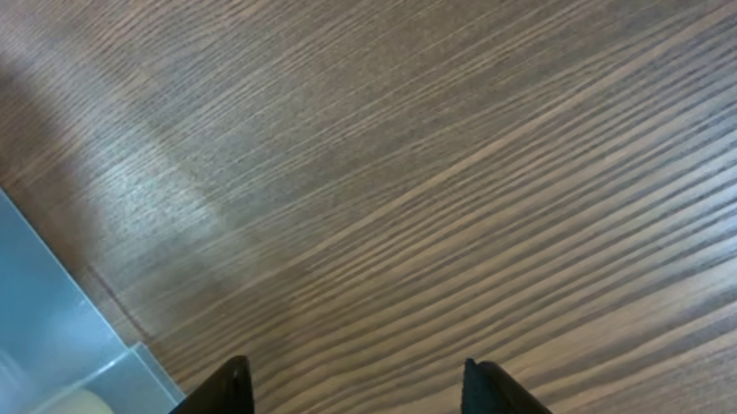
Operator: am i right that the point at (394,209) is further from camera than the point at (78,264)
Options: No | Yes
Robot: No
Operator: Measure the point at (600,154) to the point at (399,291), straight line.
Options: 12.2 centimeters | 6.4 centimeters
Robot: 12.2 centimeters
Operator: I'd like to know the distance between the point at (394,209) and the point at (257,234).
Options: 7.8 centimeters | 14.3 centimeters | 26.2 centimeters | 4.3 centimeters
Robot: 7.8 centimeters
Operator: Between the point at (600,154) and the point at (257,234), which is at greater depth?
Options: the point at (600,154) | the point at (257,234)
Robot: the point at (257,234)
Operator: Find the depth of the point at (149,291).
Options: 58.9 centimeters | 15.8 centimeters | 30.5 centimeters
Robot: 30.5 centimeters
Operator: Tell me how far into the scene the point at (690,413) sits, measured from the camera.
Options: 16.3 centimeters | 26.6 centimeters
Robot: 26.6 centimeters
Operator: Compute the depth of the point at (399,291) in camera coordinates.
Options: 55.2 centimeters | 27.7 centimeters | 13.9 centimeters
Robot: 27.7 centimeters
